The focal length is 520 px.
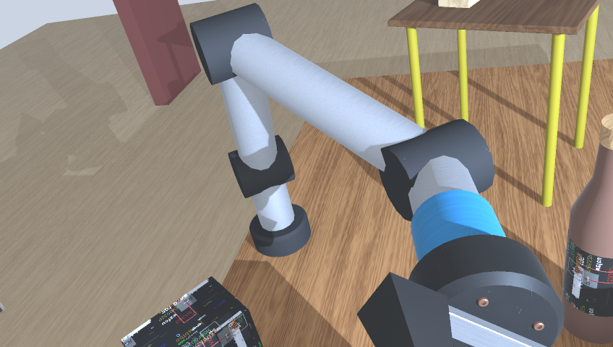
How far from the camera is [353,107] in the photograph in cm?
42.2

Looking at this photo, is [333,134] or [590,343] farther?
[590,343]

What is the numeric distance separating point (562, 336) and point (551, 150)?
222mm

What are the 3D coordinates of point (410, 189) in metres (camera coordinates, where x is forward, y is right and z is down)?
(0.377, 0.076, 0.011)

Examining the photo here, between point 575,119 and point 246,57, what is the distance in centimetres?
59.4

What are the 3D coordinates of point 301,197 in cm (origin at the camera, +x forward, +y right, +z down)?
(79.7, -0.8, 3.7)

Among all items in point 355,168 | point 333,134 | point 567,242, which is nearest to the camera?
point 333,134

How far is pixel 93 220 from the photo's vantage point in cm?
225.1

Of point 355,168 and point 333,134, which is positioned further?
point 355,168

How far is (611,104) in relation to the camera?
0.835 meters

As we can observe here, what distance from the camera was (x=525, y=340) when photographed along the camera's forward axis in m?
0.263

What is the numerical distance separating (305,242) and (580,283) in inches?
13.35

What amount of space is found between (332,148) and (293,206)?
0.205 metres

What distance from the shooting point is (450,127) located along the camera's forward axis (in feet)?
1.306

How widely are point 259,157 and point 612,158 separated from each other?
0.359 m

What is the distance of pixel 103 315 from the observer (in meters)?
1.753

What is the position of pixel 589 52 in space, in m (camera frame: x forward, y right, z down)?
(0.676, 0.370, -0.158)

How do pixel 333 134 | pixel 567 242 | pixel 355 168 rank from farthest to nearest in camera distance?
pixel 355 168 > pixel 567 242 > pixel 333 134

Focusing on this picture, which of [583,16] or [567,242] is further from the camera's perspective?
[583,16]

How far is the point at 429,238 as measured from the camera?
1.013 feet

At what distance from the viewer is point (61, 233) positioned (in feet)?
7.274

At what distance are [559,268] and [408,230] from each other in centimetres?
18.5

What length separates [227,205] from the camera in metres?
2.137
